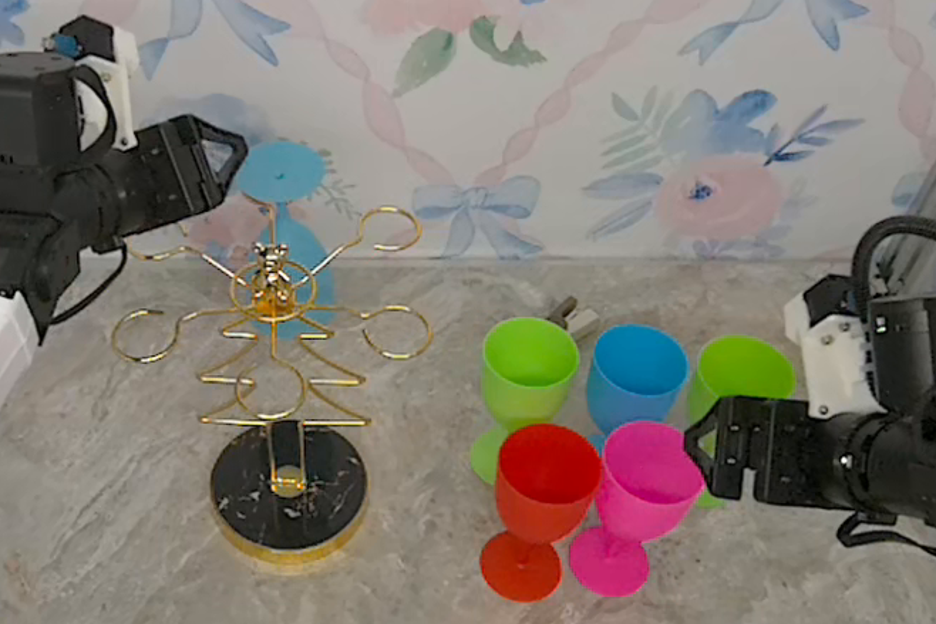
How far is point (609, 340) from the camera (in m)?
0.955
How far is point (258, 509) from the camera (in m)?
1.006
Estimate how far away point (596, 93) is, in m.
1.096
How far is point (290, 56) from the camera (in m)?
1.065
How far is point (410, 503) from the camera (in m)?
1.038
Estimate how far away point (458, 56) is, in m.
1.065
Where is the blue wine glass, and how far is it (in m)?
(635, 373), 0.930 m
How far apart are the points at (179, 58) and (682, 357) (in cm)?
56.6
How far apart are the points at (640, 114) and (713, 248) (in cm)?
23.0
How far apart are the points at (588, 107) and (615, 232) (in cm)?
18.7
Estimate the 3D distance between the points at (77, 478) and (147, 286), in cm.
26.5
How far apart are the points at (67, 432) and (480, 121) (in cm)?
54.0
